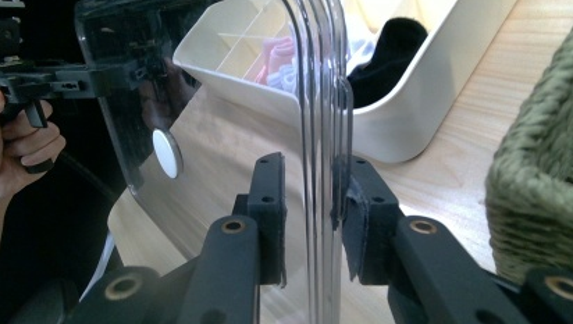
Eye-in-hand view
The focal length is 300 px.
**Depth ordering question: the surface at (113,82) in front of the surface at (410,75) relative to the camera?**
No.

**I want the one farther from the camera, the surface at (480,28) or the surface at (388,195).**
The surface at (480,28).

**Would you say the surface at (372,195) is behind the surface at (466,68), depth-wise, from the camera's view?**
No.

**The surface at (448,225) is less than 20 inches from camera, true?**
Yes.

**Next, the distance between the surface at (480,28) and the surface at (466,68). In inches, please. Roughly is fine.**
1 inch.

